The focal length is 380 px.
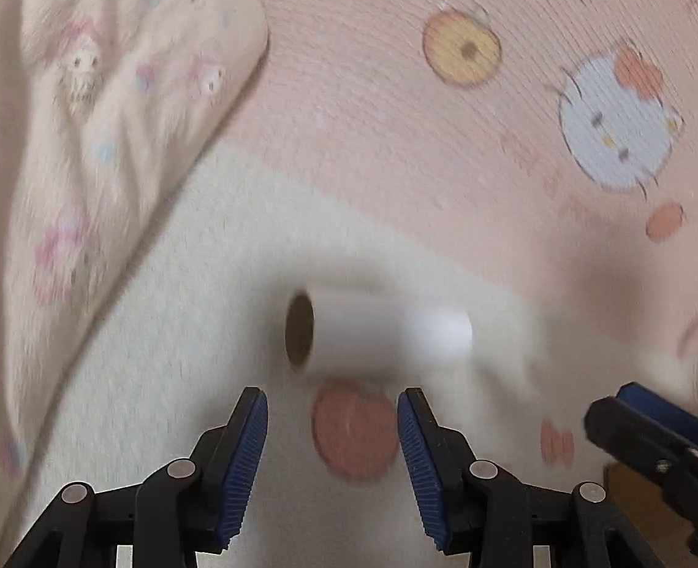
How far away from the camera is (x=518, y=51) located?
0.791 ft

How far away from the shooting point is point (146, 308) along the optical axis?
165 millimetres

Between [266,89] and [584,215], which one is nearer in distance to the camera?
[266,89]

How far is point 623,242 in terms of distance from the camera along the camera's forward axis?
374 millimetres

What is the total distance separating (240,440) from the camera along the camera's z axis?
3.41 inches

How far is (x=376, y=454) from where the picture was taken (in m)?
0.189

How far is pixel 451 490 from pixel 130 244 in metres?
0.165

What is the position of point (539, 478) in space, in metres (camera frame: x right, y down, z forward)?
(0.148, 0.147, 0.235)

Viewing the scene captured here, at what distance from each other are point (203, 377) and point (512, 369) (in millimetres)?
229

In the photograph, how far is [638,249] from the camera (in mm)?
379

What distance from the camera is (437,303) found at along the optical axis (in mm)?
268

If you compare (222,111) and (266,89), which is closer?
(222,111)

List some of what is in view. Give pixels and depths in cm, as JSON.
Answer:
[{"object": "cream patterned blanket", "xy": [40, 139], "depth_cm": 10.5}, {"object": "cartoon-cat sheet", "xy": [469, 139], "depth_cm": 28.8}, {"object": "white roll", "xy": [364, 332], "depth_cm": 18.0}]

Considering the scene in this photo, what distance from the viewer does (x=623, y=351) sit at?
1.323ft

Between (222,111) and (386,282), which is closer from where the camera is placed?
(222,111)

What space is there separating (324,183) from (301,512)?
210mm

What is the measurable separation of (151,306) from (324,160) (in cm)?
16.2

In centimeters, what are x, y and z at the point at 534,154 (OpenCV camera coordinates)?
(17.2, -12.1, 30.6)
